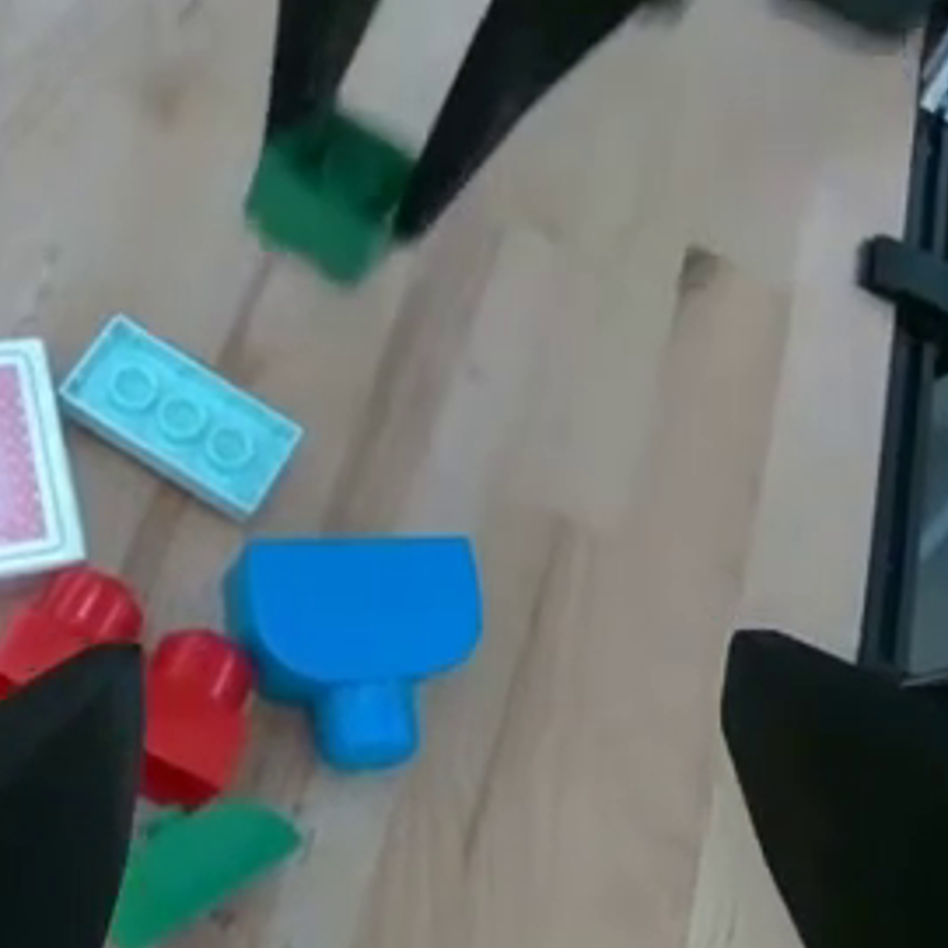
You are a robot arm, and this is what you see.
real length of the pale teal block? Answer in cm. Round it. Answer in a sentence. Measured along its longest side, the pale teal block is about 6 centimeters.
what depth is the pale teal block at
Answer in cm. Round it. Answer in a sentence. The estimated depth of the pale teal block from the camera is 32 centimeters.
